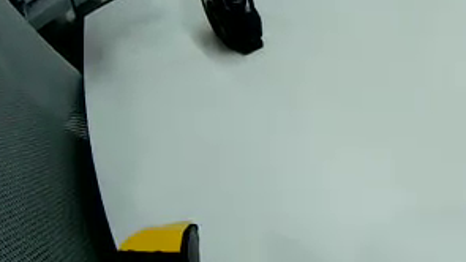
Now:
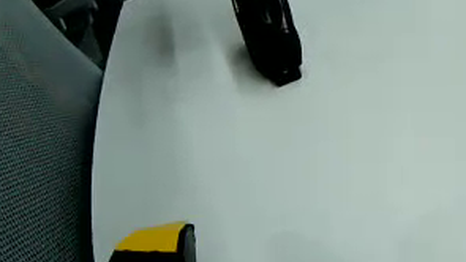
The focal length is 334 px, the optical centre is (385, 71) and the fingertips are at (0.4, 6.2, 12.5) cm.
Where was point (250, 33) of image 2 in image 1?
[217, 21]
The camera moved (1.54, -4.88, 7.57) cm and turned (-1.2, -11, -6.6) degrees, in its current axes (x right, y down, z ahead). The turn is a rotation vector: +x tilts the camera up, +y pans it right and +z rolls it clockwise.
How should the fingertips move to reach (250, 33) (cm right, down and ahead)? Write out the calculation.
In image 1: (217, 21)
Lens distortion: too large to triangulate
Depth ≈ 27.9 cm
Right of the camera ≈ -12.0 cm
Down from the camera ≈ -3.4 cm
Offset = (right, down, depth) − fingertips = (-12.0, -3.4, 27.9) − (0.4, 6.2, 12.5) = (-12.4, -9.6, 15.4) cm
Between the fingers? no
